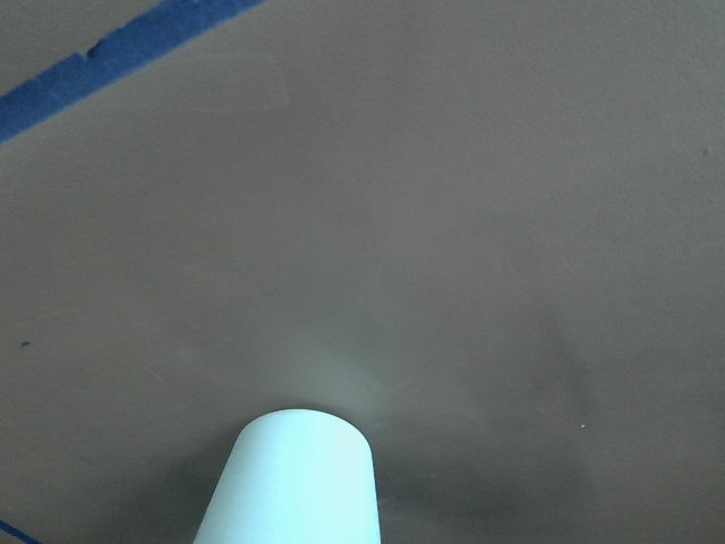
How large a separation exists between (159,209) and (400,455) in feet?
0.48

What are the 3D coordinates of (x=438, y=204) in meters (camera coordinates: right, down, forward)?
(0.022, -0.020, 0.150)

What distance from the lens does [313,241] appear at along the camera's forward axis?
6.33 inches

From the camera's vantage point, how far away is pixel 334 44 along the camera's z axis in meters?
0.12

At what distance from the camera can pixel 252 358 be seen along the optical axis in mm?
196

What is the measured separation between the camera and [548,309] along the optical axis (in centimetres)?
17.3

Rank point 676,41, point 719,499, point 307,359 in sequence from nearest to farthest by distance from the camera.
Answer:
1. point 676,41
2. point 307,359
3. point 719,499

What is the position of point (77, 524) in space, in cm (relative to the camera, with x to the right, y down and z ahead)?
(-15.8, 13.8, 29.0)

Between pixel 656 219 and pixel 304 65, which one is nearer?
pixel 304 65

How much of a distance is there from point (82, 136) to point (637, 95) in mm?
144

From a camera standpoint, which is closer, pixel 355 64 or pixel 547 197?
pixel 355 64

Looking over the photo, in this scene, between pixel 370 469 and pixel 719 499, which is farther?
pixel 719 499

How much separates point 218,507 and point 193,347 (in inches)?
2.26

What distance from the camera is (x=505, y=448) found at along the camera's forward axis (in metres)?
0.22

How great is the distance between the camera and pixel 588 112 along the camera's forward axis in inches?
5.18

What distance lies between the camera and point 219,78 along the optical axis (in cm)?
13.1

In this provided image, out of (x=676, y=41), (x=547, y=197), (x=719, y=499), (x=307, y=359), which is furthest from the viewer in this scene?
(x=719, y=499)

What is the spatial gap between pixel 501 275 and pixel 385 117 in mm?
63

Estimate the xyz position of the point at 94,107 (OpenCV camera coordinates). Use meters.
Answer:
(-0.070, -0.044, 0.137)

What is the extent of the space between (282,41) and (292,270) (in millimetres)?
69

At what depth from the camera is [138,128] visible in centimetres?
14.1

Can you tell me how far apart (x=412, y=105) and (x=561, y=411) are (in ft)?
0.45

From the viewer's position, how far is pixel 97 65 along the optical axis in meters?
0.13
